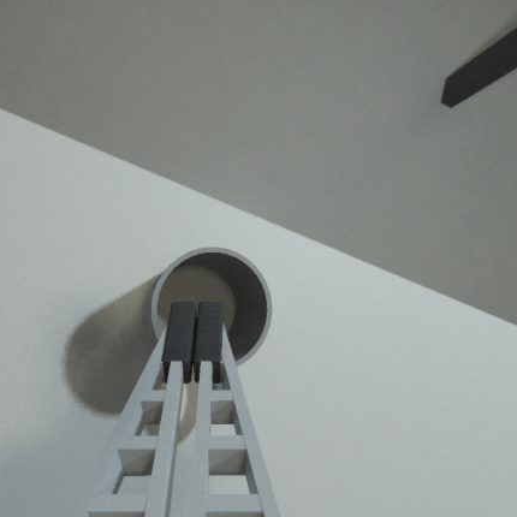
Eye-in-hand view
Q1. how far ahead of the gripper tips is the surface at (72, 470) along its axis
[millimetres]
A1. 41 mm.

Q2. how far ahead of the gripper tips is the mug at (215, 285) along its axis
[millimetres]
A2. 133 mm.

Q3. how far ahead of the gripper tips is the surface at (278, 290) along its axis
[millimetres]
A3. 143 mm.

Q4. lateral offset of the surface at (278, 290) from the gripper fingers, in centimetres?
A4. Right 4.9 cm.

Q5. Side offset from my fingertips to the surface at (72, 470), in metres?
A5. Left 0.090 m.

